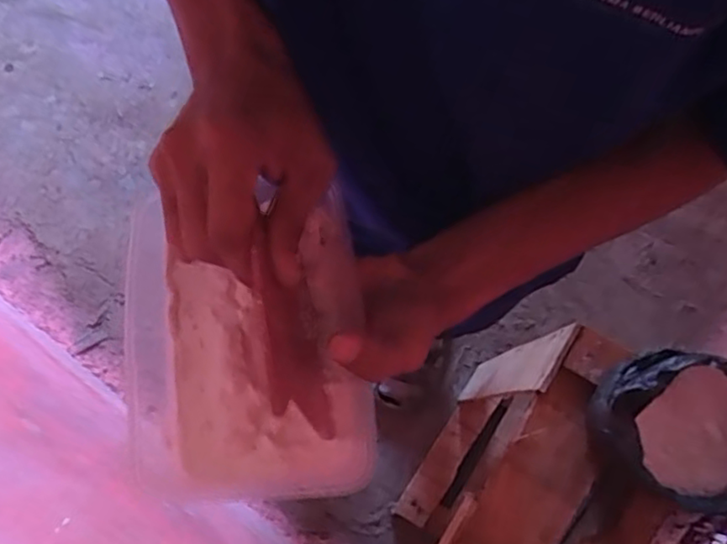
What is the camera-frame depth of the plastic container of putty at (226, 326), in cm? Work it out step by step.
Edges: (331, 188), (331, 496)
Physical size parallel to the image plane ≈ 17.0 cm
Size in the image = 496 − 188 = 308 px
Focal length ≈ 650 px
Distance from the camera = focal length × physical size ÷ size in the image = 650 × 17.0 ÷ 308 = 35.9 cm
